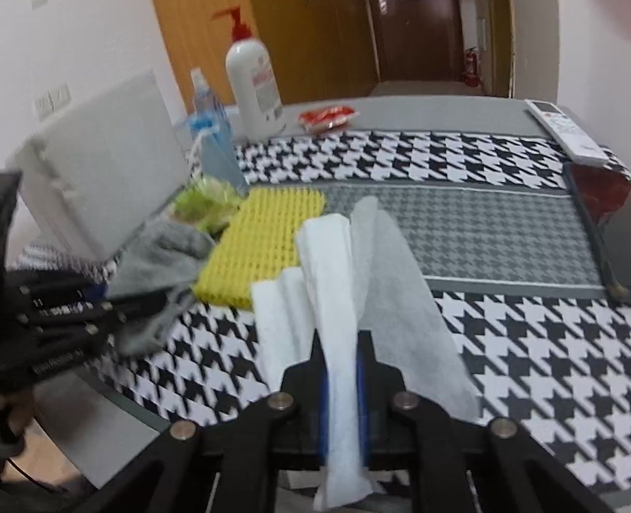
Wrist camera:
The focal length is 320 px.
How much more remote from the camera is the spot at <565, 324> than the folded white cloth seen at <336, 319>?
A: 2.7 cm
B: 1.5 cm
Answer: A: 2.7 cm
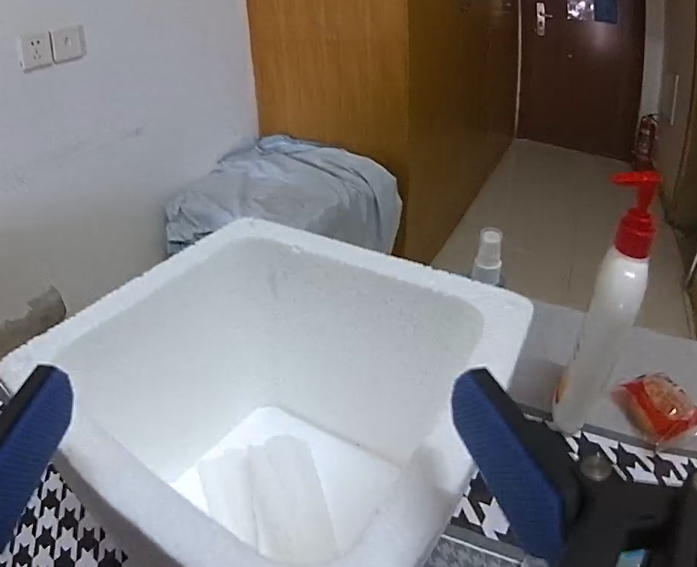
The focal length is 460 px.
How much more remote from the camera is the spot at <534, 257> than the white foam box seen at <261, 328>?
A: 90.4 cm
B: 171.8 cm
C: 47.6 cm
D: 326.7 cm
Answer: B: 171.8 cm
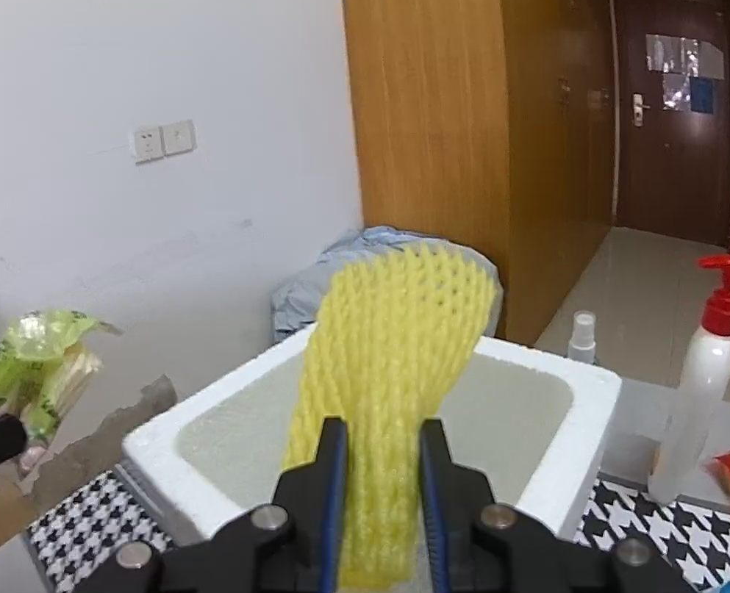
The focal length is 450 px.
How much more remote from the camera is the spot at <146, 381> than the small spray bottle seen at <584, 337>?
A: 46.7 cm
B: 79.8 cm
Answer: B: 79.8 cm
